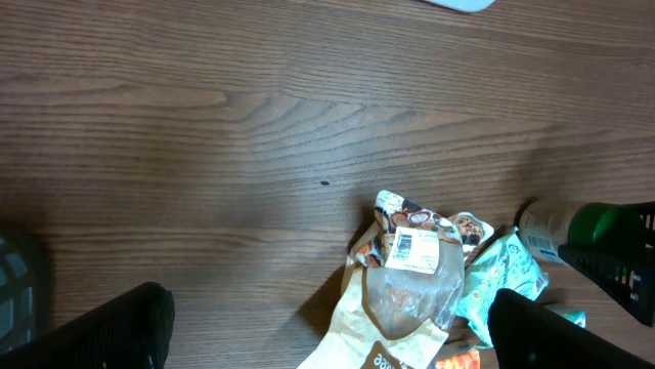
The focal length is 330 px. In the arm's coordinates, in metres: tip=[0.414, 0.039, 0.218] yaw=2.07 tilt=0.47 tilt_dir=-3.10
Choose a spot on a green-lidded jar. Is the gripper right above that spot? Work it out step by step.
Green-lidded jar: at (599, 226)
Spot straight below the gripper: (275, 212)
Error right in the picture ≈ 0.284 m
Error up in the picture ≈ -0.008 m
Picture right, in the arm's axes = (cos(yaw), sin(yaw)) = (cos(2.07), sin(2.07)) = (-0.479, 0.878)
Picture up, in the arm's axes = (-sin(yaw), cos(yaw)) = (-0.878, -0.479)
Move = error right × picture right + error up × picture up = 0.284 × (-0.479, 0.878) + (-0.008) × (-0.878, -0.479) = (-0.129, 0.253) m
Target = tip + move = (0.414, 0.039) + (-0.129, 0.253) = (0.285, 0.292) m
Distance to move = √((-0.129)² + 0.253²) = 0.284 m
Lined up (within 0.02 m)? 0.284 ≥ 0.02, so no
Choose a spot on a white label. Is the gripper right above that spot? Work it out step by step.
White label: at (415, 250)
Spot straight below the gripper: (275, 212)
Error right in the picture ≈ 0.116 m
Error up in the picture ≈ -0.029 m
Picture right, in the arm's axes = (cos(yaw), sin(yaw)) = (cos(2.07), sin(2.07)) = (-0.479, 0.878)
Picture up, in the arm's axes = (-sin(yaw), cos(yaw)) = (-0.878, -0.479)
Move = error right × picture right + error up × picture up = 0.116 × (-0.479, 0.878) + (-0.029) × (-0.878, -0.479) = (-0.030, 0.116) m
Target = tip + move = (0.414, 0.039) + (-0.030, 0.116) = (0.384, 0.155) m
Distance to move = √((-0.030)² + 0.116²) = 0.120 m
Lined up (within 0.02 m)? 0.120 ≥ 0.02, so no
